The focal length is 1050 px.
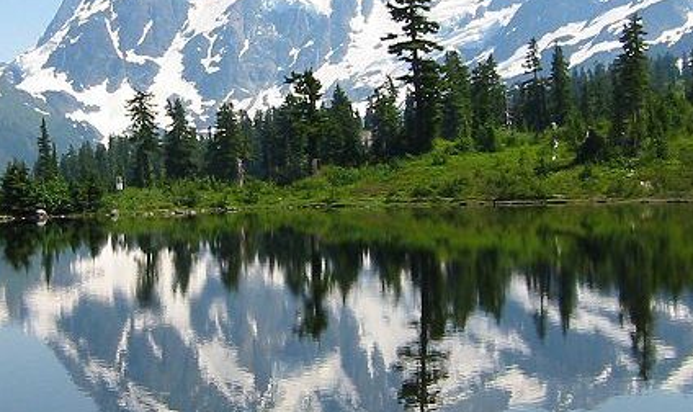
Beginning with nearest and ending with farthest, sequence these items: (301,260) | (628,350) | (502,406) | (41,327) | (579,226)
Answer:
1. (502,406)
2. (628,350)
3. (41,327)
4. (301,260)
5. (579,226)

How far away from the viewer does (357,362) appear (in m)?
27.8

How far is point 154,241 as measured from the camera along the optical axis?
75.2 meters

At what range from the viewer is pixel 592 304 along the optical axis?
1400 inches

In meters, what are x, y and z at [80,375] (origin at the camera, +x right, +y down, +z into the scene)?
(-7.05, 4.50, 27.52)

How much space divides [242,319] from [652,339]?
13.9 meters

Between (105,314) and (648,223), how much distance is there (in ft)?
141

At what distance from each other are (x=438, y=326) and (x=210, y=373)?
27.7 feet

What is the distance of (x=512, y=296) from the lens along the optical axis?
3836 cm

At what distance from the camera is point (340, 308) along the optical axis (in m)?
37.8

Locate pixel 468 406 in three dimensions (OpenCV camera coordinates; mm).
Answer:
(2572, 4251, 22587)

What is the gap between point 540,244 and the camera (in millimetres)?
57659

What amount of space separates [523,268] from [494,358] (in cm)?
1929

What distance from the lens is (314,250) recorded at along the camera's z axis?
198 ft

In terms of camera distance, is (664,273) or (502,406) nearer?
(502,406)

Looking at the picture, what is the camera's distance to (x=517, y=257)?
51087mm

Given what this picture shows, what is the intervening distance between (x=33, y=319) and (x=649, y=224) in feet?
144

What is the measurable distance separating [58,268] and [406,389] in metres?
35.5

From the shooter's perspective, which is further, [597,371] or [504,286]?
[504,286]

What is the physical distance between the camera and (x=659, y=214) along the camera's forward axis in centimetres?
7879

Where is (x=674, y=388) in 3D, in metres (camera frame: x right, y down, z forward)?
(7.25, 4.04, 23.89)

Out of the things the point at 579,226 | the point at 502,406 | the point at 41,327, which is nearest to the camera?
the point at 502,406

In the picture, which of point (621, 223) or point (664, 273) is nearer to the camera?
point (664, 273)
